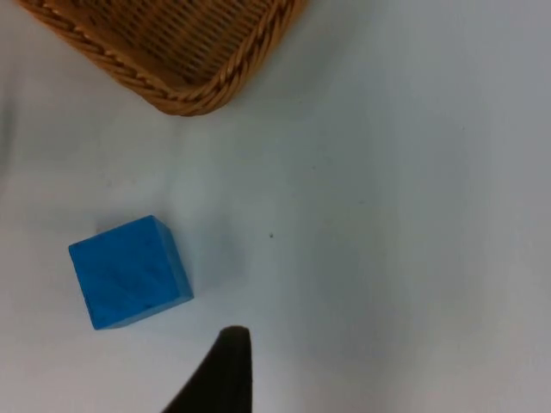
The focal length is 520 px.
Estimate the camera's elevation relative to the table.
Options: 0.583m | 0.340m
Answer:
0.340m
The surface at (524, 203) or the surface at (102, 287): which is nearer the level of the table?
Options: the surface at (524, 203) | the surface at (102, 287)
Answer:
the surface at (524, 203)
